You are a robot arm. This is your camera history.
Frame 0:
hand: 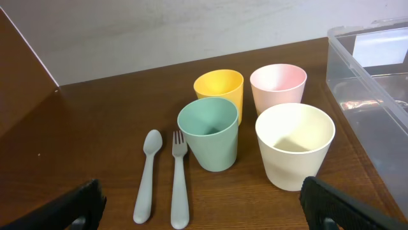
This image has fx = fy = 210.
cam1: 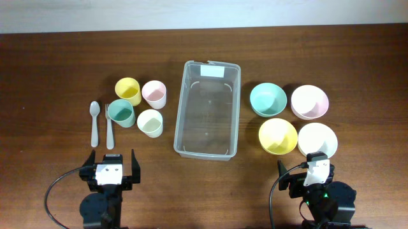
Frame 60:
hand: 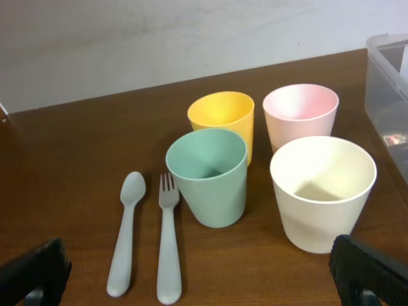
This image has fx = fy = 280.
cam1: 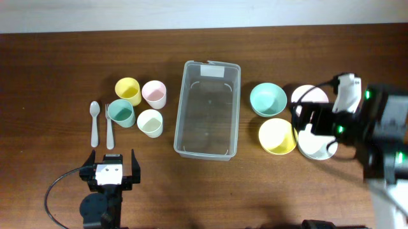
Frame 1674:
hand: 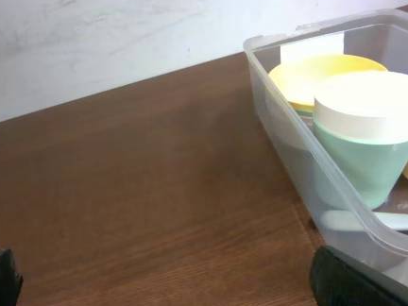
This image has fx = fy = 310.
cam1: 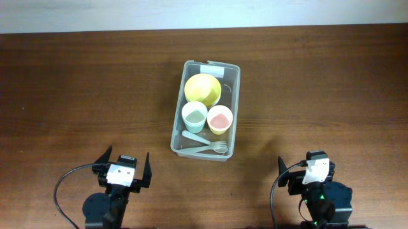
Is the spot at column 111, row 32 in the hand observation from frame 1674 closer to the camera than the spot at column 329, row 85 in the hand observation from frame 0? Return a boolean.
false
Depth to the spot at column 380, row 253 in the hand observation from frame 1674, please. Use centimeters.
approximately 17.3 cm
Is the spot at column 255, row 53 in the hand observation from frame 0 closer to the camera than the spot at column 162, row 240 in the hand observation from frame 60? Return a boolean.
false
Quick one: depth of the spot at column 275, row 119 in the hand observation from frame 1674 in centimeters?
approximately 34.0 cm
